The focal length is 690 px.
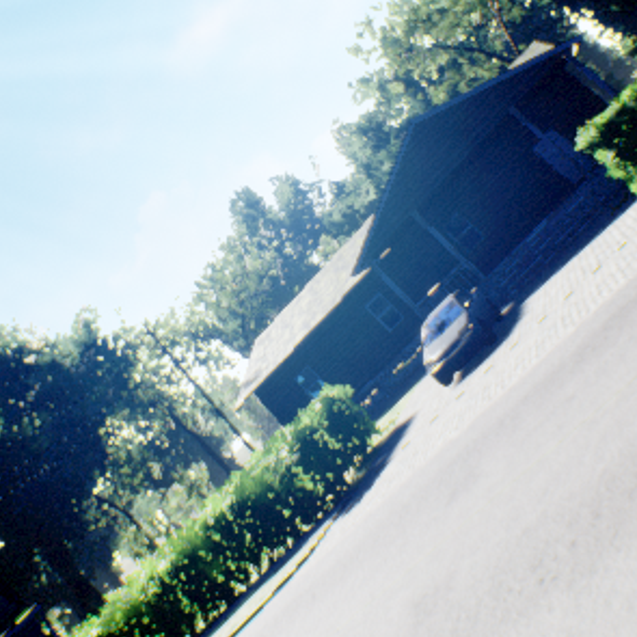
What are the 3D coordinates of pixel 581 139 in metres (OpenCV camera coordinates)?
(5.78, -4.03, 15.11)

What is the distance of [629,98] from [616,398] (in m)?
8.75

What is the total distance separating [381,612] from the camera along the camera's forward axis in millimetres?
9316

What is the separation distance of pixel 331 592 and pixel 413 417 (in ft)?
29.9

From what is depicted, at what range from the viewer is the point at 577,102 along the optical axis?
27.2 meters

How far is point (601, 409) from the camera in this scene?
8463mm

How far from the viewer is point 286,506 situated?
1959 cm

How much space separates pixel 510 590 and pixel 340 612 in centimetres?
458

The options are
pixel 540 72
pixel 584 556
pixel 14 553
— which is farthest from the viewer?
pixel 14 553

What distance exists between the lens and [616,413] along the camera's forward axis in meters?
7.97

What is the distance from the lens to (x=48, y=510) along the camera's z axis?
244ft

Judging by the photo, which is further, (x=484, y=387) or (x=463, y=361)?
(x=463, y=361)

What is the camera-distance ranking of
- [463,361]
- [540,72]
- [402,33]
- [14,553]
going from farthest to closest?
[14,553] → [402,33] → [540,72] → [463,361]

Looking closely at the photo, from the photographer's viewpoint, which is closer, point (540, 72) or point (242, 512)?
point (242, 512)

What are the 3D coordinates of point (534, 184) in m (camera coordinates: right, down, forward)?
(8.83, -5.70, 28.48)

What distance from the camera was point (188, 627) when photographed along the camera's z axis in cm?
2038

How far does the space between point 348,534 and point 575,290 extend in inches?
277

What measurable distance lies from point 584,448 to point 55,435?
259ft

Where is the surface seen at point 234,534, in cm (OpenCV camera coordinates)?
(-233, 552, 1992)

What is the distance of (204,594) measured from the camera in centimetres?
2025

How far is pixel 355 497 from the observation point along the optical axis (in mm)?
17425

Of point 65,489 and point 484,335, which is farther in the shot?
point 65,489

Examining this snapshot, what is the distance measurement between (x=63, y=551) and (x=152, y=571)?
68.1 m
